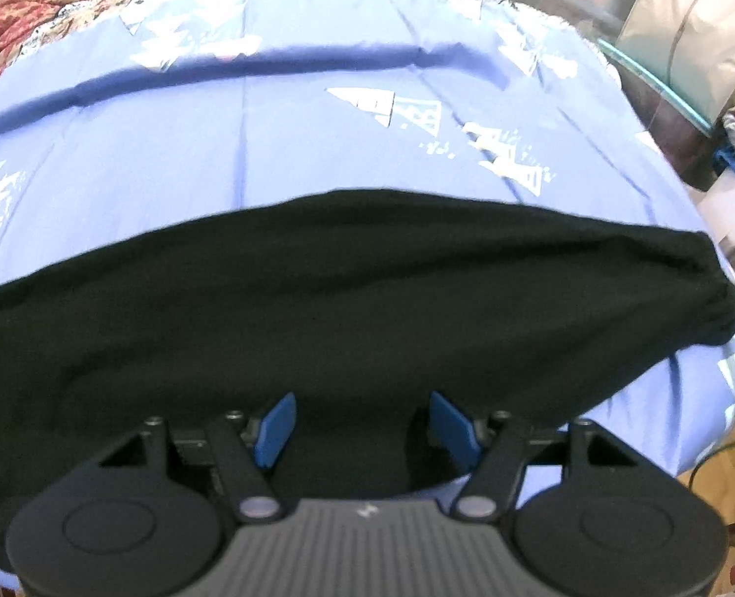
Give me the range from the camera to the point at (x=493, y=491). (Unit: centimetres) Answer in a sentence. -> The camera sees the point at (x=493, y=491) at a depth of 6.2 cm.
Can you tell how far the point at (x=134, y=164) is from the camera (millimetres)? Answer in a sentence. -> The depth of the point at (x=134, y=164) is 285 mm.
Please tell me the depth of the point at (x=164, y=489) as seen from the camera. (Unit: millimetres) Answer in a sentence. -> The distance between the lens and the point at (x=164, y=489) is 58 mm.
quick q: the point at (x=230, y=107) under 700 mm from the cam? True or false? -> true
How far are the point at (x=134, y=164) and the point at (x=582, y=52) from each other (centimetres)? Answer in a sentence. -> The actual distance between the point at (x=134, y=164) and the point at (x=582, y=52) is close to 84.4 cm.
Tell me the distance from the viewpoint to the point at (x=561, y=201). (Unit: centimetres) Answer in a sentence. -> In camera coordinates, the point at (x=561, y=201) has a depth of 33.0 cm.
